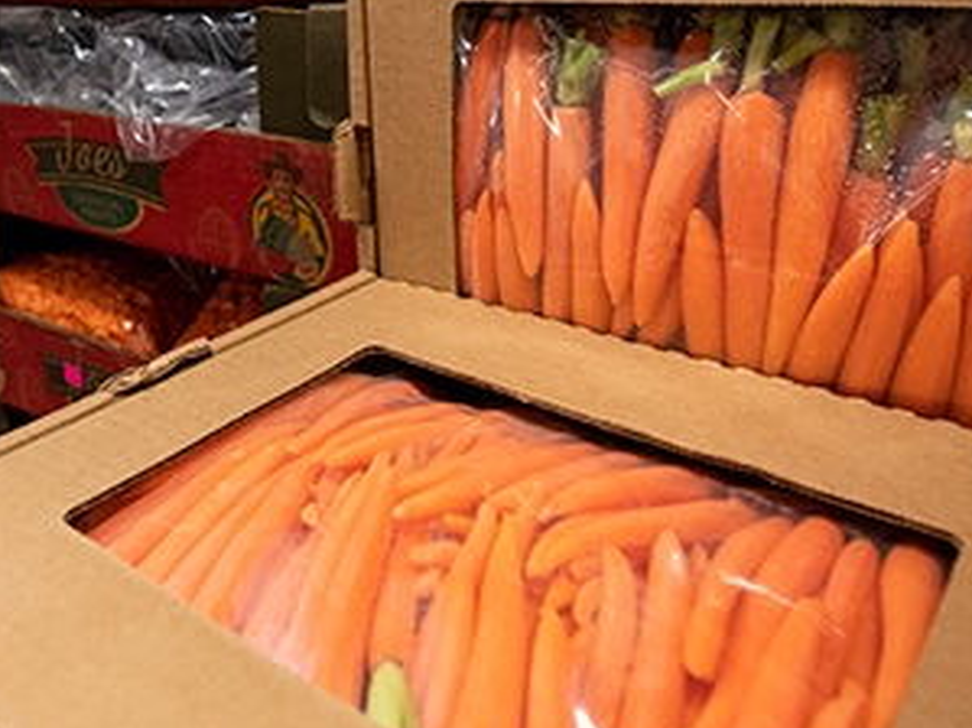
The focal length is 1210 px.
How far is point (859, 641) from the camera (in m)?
0.454
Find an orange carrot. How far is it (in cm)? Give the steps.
Location: (811, 180)
Edge pixels: (775, 375), (840, 14)
Size in pixels = √((840 − 775)² + (375 − 14)²) = 367 px
Physical size ≈ 17.1 cm
Depth = focal length × physical size / size in pixels = 1210 × 17.1 / 367 = 56.4 cm
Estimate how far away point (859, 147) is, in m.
0.558
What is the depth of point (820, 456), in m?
0.521
